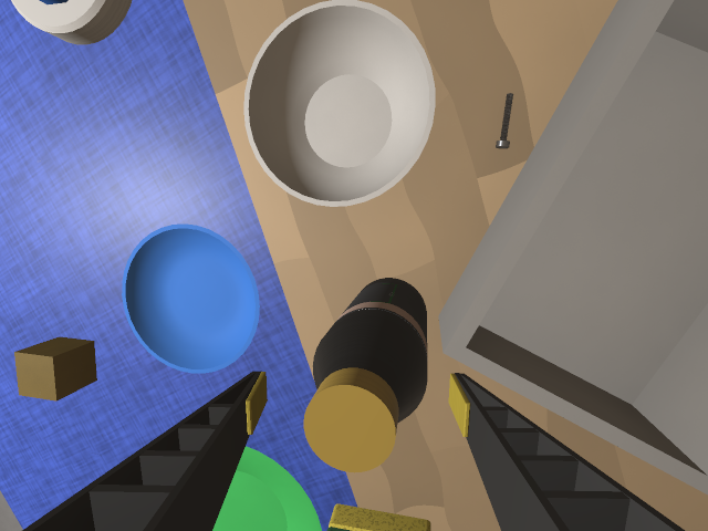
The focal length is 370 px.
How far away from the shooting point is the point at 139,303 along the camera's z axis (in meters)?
0.271

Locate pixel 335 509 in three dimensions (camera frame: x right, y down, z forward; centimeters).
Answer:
(-1.3, 18.0, 27.1)

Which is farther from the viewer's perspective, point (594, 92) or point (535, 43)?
point (535, 43)

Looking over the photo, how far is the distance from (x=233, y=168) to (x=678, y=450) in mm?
301

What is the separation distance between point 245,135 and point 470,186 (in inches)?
6.08

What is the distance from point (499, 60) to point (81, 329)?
36.5 cm

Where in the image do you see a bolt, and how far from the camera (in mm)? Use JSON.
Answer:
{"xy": [503, 141], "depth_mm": 214}

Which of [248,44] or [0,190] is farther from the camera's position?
[0,190]

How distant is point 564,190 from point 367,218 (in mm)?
119

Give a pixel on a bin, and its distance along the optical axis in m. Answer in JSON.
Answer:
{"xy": [607, 249], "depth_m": 0.216}

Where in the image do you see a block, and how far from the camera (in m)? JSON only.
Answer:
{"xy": [55, 367], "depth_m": 0.270}

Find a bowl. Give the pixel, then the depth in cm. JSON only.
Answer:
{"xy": [340, 103], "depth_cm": 23.2}

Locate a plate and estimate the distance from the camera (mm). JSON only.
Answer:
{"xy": [266, 499], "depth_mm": 286}

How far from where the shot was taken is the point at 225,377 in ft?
0.925

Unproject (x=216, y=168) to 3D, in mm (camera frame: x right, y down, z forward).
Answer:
(-97, -68, 259)

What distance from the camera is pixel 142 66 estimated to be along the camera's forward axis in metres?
0.259

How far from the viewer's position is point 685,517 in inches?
9.13

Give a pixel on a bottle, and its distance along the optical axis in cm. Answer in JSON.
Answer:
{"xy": [367, 376], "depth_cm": 12.2}

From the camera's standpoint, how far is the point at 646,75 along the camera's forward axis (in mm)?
200

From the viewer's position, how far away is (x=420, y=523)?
260 mm

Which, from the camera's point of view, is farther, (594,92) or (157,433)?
(157,433)

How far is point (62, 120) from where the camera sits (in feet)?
0.910

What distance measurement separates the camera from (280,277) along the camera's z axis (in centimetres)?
26.1
